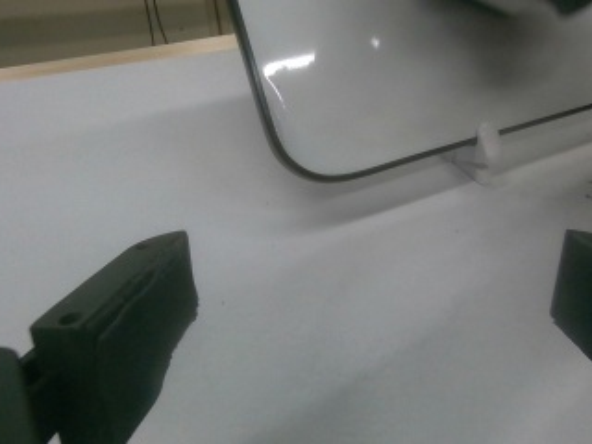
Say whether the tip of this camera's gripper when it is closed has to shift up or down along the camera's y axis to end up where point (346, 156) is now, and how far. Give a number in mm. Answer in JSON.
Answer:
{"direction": "up", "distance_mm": 39}

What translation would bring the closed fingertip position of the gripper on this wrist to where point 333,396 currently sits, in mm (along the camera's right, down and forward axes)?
(-6, 58, 38)

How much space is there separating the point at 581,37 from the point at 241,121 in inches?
9.01

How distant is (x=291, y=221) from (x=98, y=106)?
192mm

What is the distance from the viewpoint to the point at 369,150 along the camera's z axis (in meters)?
0.196

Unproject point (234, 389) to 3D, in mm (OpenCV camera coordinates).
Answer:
(-23, 64, 155)

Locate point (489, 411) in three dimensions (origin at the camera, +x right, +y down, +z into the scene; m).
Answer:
(0.072, 0.070, 0.142)

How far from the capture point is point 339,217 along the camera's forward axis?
21.8 centimetres

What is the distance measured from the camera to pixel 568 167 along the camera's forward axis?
24.0 centimetres

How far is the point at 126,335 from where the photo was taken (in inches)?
2.73

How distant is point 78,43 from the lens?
44.15 inches

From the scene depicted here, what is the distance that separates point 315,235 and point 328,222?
12 millimetres

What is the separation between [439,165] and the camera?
24.6 cm

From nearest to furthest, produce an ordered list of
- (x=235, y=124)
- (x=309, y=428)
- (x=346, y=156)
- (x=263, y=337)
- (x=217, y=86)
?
(x=309, y=428) → (x=263, y=337) → (x=346, y=156) → (x=235, y=124) → (x=217, y=86)

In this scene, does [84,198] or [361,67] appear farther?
[84,198]

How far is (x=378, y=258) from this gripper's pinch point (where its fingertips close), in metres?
0.088

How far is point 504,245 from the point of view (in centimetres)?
19.8

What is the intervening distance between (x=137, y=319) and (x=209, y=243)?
138mm

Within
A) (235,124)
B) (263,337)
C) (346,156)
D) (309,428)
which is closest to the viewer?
(309,428)

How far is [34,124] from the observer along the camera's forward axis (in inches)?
11.62

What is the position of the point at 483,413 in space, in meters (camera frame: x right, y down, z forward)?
(0.069, 0.071, 0.142)

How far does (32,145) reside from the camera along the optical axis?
27.8 cm

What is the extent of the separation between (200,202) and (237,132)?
0.237ft

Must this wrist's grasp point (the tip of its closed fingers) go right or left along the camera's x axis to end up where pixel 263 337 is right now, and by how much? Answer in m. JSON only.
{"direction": "left", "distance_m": 0.033}

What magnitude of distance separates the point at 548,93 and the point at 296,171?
0.545 ft

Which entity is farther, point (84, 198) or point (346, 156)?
point (84, 198)

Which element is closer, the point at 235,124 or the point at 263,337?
the point at 263,337
